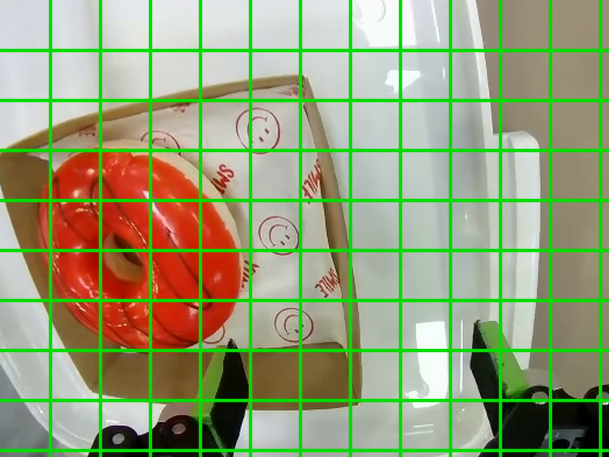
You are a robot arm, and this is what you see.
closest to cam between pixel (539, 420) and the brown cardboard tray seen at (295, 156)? pixel (539, 420)
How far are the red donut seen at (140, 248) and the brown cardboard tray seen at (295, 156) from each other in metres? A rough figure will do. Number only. 0.07
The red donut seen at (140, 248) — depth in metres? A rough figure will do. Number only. 0.14
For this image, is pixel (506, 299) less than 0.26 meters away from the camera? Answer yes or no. yes
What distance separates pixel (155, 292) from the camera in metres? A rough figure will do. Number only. 0.15
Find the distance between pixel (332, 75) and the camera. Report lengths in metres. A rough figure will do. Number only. 0.15
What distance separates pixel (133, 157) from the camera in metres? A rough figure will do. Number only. 0.14
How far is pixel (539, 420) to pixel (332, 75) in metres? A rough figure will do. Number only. 0.13
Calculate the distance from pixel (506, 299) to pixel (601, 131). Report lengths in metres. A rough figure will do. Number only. 0.08
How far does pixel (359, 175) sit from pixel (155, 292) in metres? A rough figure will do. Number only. 0.09
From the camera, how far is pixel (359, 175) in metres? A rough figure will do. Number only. 0.16
